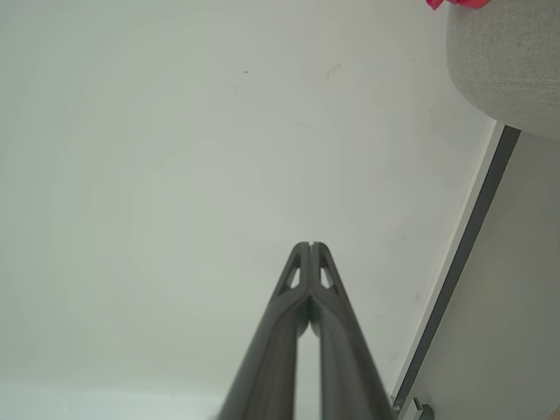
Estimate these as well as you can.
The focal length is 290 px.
The surface at 285,42 and the surface at 450,337: which one is nearer to the camera?
The surface at 285,42.
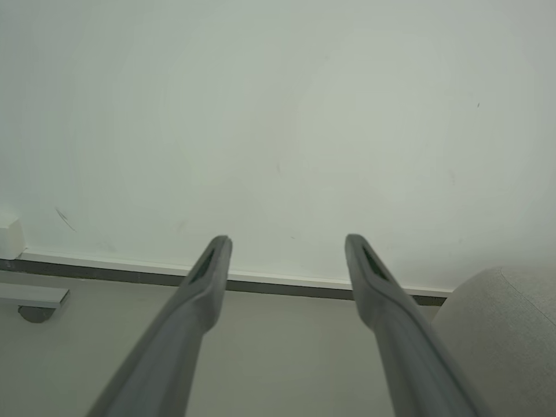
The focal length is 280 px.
The surface at 394,321 and the surface at 38,171: which one is nearer to the camera?
The surface at 394,321.
